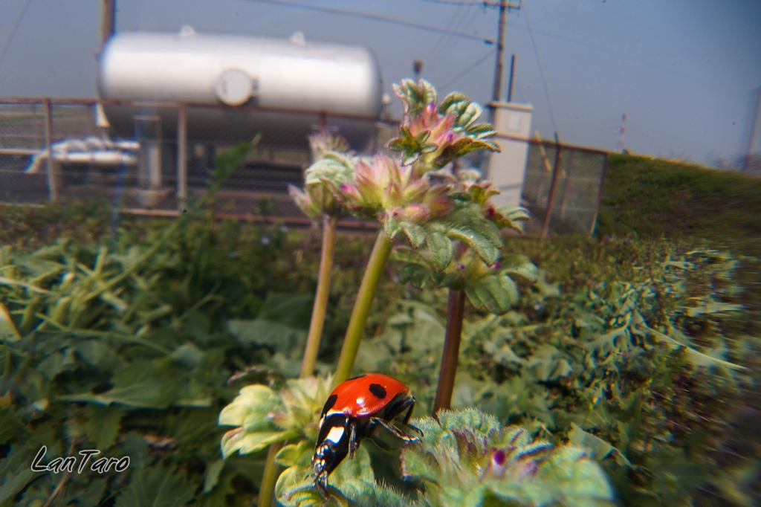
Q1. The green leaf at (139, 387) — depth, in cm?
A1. Roughly 16.9cm.

